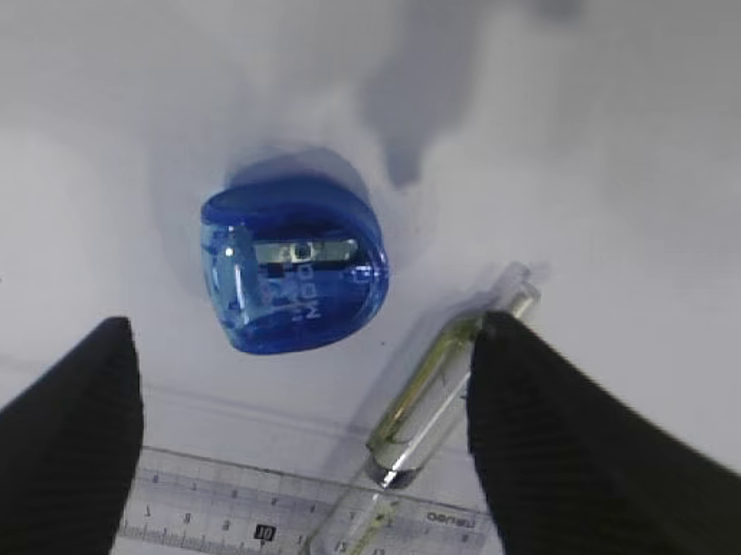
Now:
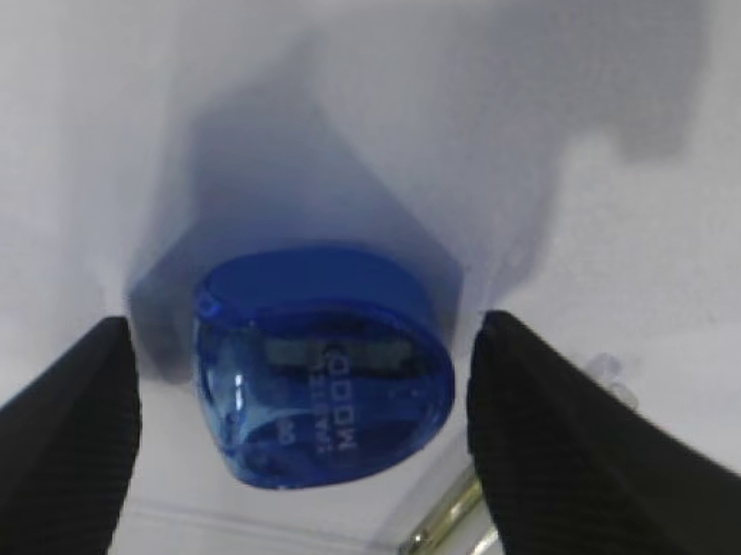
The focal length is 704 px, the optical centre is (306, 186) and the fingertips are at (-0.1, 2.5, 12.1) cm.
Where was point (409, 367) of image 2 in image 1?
[356, 259]
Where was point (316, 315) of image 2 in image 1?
[289, 218]
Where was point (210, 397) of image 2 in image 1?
[216, 288]
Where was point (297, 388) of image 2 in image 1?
[276, 280]
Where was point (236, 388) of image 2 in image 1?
[235, 281]
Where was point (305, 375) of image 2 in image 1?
[282, 270]
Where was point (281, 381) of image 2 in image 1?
[265, 274]
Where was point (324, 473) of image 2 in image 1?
[298, 342]
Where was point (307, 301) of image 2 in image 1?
[281, 210]
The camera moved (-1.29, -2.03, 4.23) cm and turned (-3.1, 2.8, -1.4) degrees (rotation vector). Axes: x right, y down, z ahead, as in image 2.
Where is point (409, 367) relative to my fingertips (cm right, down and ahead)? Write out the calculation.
In image 1: (356, 259)
Lens distortion: small
Without the rotation = (356, 259) rotated by (3.1, -2.8, 1.4) degrees = (320, 221)
Disparity in y = 221 − 367 = -146 px
Pixels from centre = 221 − 186 = 35 px
Depth = (focal length × move down − pixels from centre × move ahead) ÷ disparity = (704 × (-2.03) − 35 × 4.23) ÷ (-146) = (-1429.12 − 148.05) ÷ (-146) = -1577.17 ÷ (-146) = 10.8 cm
Right of the camera = (x − centre x) × depth ÷ focal length = (409 − 306) × 10.8 ÷ 704 = 1.6 cm
Down from the camera = (y − centre y) × depth ÷ focal length = (367 − 186) × 10.8 ÷ 704 = 2.8 cm
Offset = (right, down, depth) − fingertips = (1.6, 2.8, 10.8) − (-0.1, 2.5, 12.1) = (1.7, 0.3, -1.3) cm
Between the fingers? yes
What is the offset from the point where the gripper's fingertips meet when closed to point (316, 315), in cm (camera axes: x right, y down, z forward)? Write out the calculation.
In image 1: (289, 218)
Lens distortion: small
Without the rotation = (289, 218) rotated by (3.1, -2.8, 1.4) degrees = (254, 179)
Disparity in y = 179 − 315 = -136 px
Pixels from centre = 179 − 186 = -7 px
Depth = (focal length × move down − pixels from centre × move ahead) ÷ disparity = (704 × (-2.03) − (-7) × 4.23) ÷ (-136) = (-1429.12 − (-29.61)) ÷ (-136) = -1399.51 ÷ (-136) = 10.3 cm
Right of the camera = (x − centre x) × depth ÷ focal length = (316 − 306) × 10.3 ÷ 704 = 0.1 cm
Down from the camera = (y − centre y) × depth ÷ focal length = (315 − 186) × 10.3 ÷ 704 = 1.9 cm
Offset = (right, down, depth) − fingertips = (0.1, 1.9, 10.3) − (-0.1, 2.5, 12.1) = (0.2, -0.6, -1.8) cm
Between the fingers? maybe
